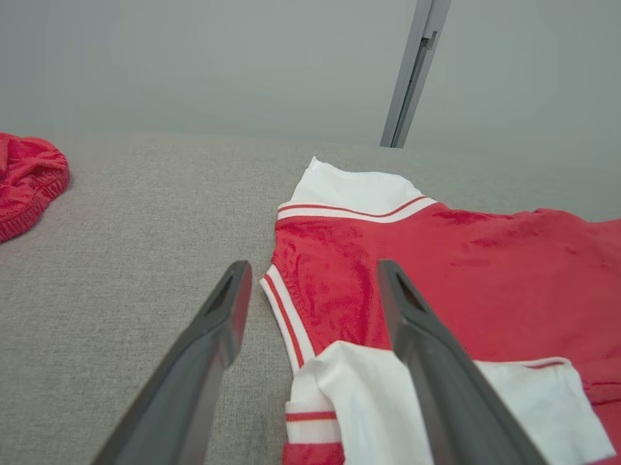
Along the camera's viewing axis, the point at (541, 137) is 81 cm out.
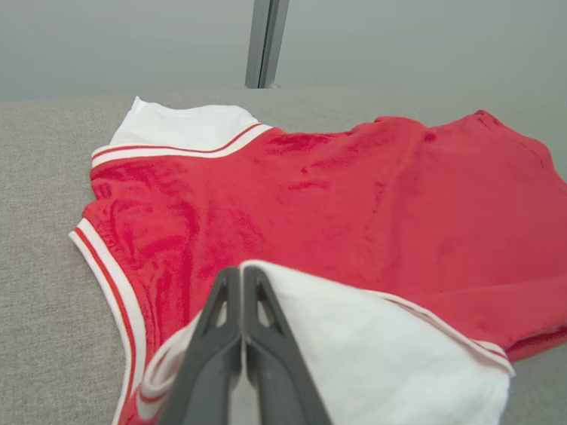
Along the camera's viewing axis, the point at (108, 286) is 20 cm out.
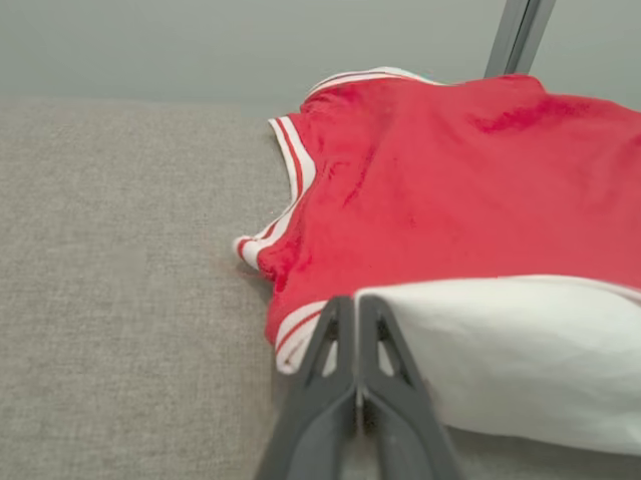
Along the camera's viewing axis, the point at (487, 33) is 62 cm out.
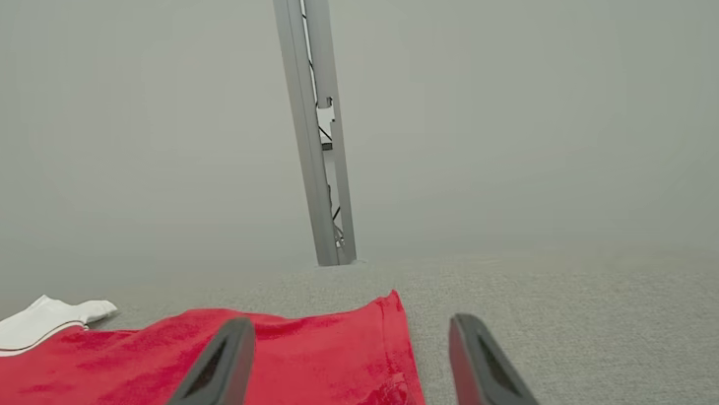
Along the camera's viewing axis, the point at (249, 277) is 49 cm out.
